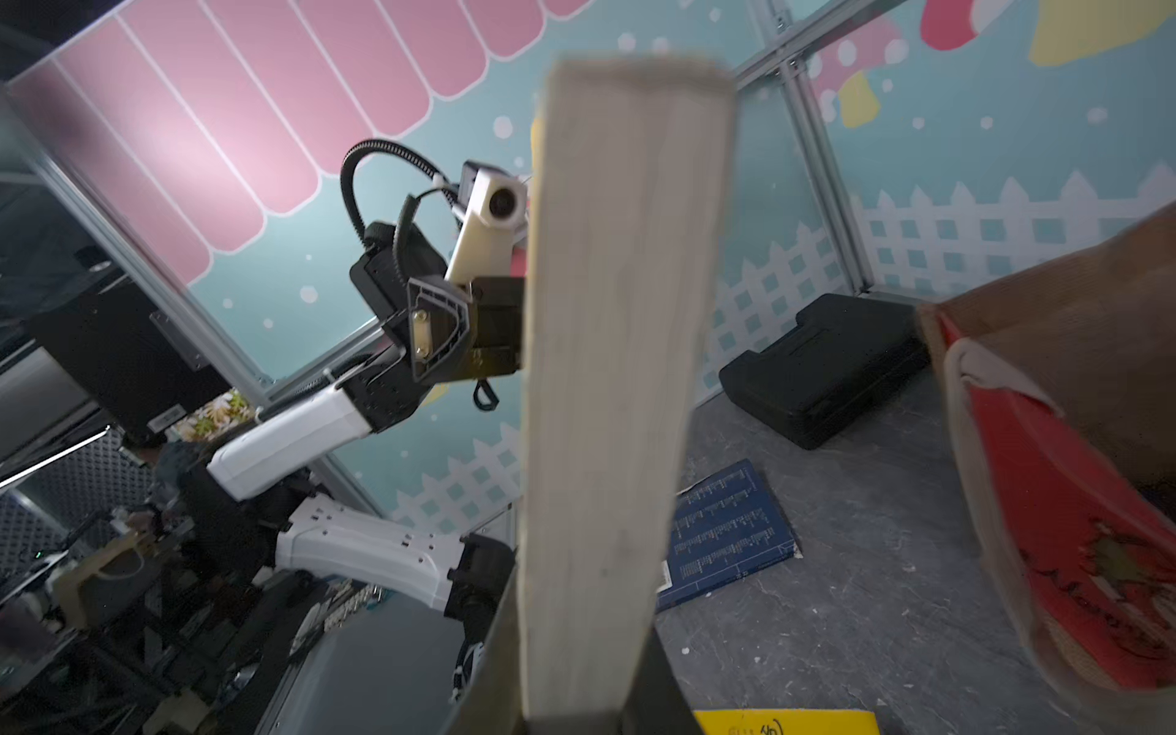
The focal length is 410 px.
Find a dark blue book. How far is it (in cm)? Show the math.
Pixel: (729, 531)
Edge pixels: (689, 488), (729, 582)
Apparent size = √((729 - 689)² + (582 - 488)²) = 102 px
Actual size ≈ 12.5 cm
Distance from the camera = focal length × actual size / apparent size = 410 × 12.5 / 102 = 50.2 cm
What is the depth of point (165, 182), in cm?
61.9
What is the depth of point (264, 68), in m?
0.600
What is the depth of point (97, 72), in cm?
57.3
